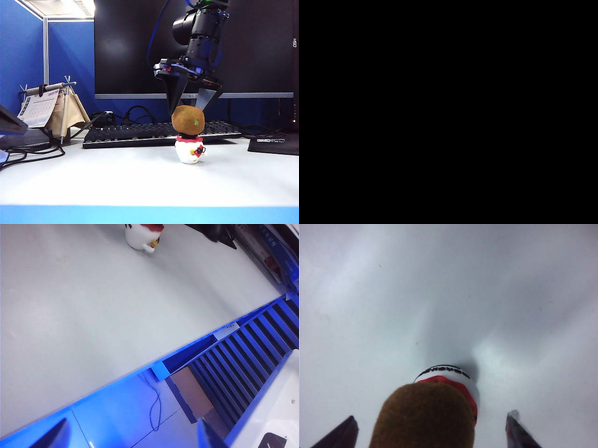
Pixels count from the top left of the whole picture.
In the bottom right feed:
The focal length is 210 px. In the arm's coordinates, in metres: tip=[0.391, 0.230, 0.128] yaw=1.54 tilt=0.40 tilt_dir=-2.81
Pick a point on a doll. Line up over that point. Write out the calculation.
Doll: at (470, 384)
Going straight down, the gripper lands at: (431, 417)
Error right in the picture ≈ 0.013 m
Error up in the picture ≈ -0.015 m (measured in the arm's xy plane; from this camera angle, the point appears above the landing spot)
Picture right, in the arm's axes = (cos(yaw), sin(yaw)) = (cos(1.54), sin(1.54)) = (0.031, 1.000)
Picture up, in the arm's axes = (-sin(yaw), cos(yaw)) = (-1.000, 0.031)
Move = error right × picture right + error up × picture up = 0.013 × (0.031, 1.000) + (-0.015) × (-1.000, 0.031) = (0.015, 0.013) m
Target = tip + move = (0.391, 0.230) + (0.015, 0.013) = (0.406, 0.243) m
Length of the move = √(0.015² + 0.013²) = 0.01985 m
Lined up before the move (within 0.02 m)? 0.01985 < 0.02, so yes
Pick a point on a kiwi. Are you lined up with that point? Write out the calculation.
Kiwi: at (423, 415)
Going straight down, the gripper lands at: (431, 417)
Error right in the picture ≈ -0.002 m
Error up in the picture ≈ 0.004 m
Picture right, in the arm's axes = (cos(yaw), sin(yaw)) = (cos(1.54), sin(1.54)) = (0.031, 1.000)
Picture up, in the arm's axes = (-sin(yaw), cos(yaw)) = (-1.000, 0.031)
Move = error right × picture right + error up × picture up = -0.002 × (0.031, 1.000) + 0.004 × (-1.000, 0.031) = (-0.004, -0.002) m
Target = tip + move = (0.391, 0.230) + (-0.004, -0.002) = (0.387, 0.228) m
Length of the move = √((-0.004)² + (-0.002)²) = 0.004 m
Lined up (within 0.02 m)? 0.004 < 0.02, so yes
